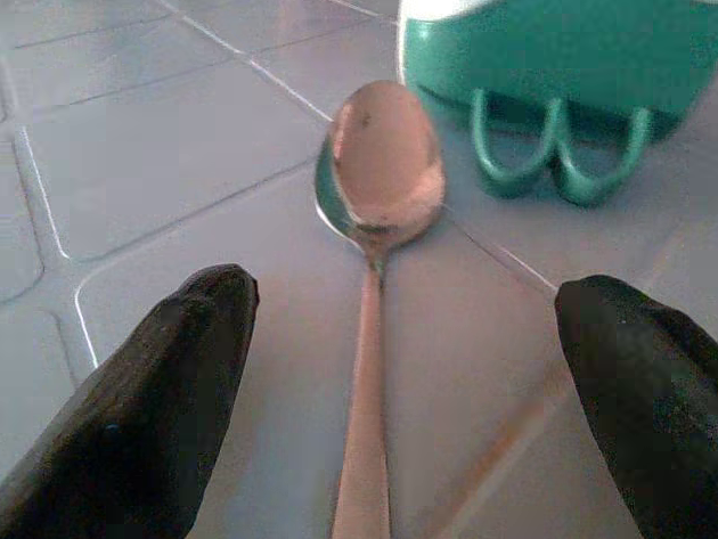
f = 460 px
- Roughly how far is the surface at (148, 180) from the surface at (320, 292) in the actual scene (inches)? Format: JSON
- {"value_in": 3.1}
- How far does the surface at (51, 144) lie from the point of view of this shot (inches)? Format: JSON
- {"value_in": 6.7}
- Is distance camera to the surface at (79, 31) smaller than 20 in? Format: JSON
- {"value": true}
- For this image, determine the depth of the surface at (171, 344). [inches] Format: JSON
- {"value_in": 2.6}
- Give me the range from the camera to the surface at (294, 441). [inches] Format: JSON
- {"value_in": 3.6}
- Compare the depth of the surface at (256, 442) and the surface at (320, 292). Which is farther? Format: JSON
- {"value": "surface at (320, 292)"}
